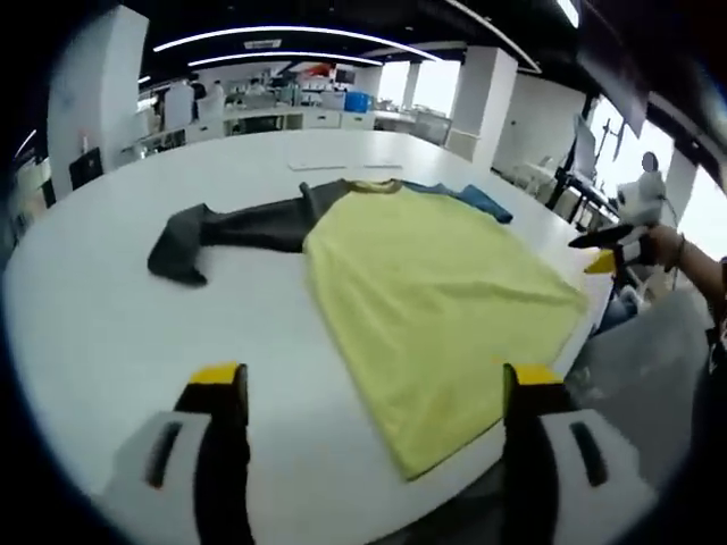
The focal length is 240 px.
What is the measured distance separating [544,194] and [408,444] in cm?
271.9

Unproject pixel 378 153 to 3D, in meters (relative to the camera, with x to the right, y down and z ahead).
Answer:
(0.020, -0.353, 0.693)

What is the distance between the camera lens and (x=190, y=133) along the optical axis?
4.763ft

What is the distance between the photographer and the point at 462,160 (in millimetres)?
879

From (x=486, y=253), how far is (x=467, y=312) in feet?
0.447

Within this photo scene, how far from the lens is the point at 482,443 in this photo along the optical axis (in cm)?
13.0

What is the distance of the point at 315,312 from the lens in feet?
0.690

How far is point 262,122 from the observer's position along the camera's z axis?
2.550 m

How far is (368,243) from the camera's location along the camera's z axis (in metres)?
0.299

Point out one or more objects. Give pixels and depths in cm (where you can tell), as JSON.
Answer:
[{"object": "white table", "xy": [138, 329]}, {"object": "thin pale strip", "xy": [342, 166], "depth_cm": 54.3}]

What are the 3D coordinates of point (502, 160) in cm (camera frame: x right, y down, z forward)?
(290.1, -236.2, 440.4)

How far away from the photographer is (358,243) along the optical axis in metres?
0.295

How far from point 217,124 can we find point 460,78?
16.719 ft

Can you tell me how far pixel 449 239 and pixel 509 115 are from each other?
18.416 ft

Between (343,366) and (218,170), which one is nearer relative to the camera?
(343,366)

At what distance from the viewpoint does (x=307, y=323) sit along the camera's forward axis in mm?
200

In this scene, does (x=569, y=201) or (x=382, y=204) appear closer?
(x=382, y=204)

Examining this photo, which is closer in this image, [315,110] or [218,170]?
[218,170]
